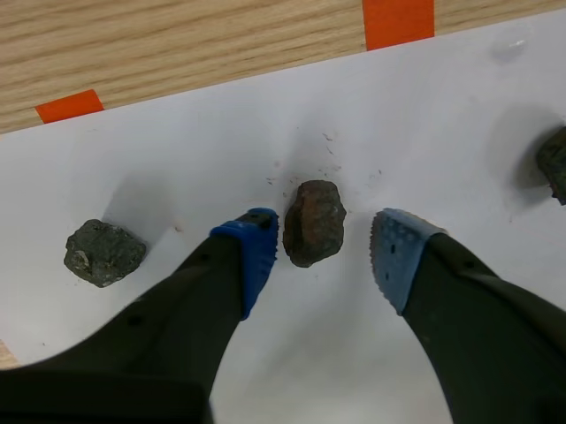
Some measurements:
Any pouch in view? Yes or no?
No.
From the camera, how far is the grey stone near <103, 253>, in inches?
Approx. 4.3 in.
